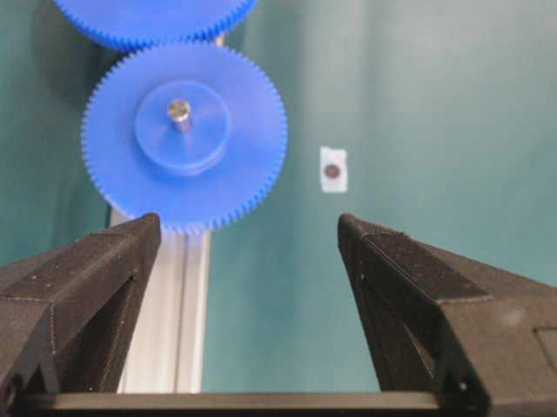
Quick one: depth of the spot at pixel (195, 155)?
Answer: 33.4 cm.
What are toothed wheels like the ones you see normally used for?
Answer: Transmitting rotation between shafts
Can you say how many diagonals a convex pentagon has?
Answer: A convex pentagon has five diagonals.
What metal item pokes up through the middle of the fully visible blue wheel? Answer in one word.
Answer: Pin
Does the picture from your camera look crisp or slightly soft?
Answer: Slightly soft
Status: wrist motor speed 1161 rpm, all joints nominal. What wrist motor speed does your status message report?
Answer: The wrist motor speed is reported as 1161 rpm.
